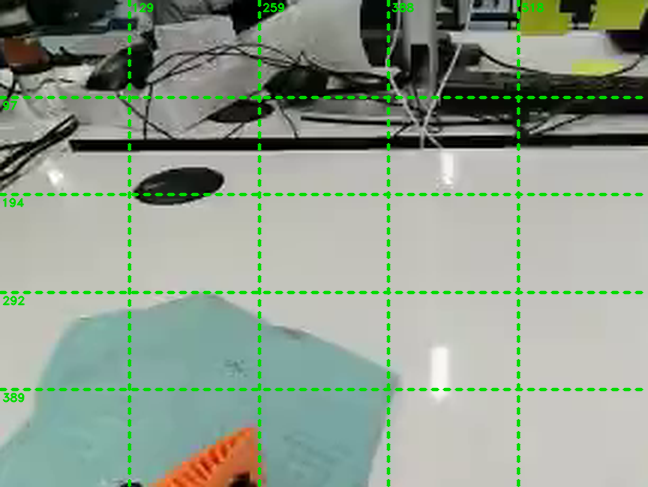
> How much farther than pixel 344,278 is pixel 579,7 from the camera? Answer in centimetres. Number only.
27.0
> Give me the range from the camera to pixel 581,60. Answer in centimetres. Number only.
88.8
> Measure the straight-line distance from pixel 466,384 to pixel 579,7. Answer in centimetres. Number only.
62.8
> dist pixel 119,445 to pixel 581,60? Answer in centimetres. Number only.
94.0
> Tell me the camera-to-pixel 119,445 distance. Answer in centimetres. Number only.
27.2
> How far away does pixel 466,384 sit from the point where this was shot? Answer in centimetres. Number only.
30.1
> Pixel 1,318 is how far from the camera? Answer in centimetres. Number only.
42.4
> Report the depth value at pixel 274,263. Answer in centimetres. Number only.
45.4
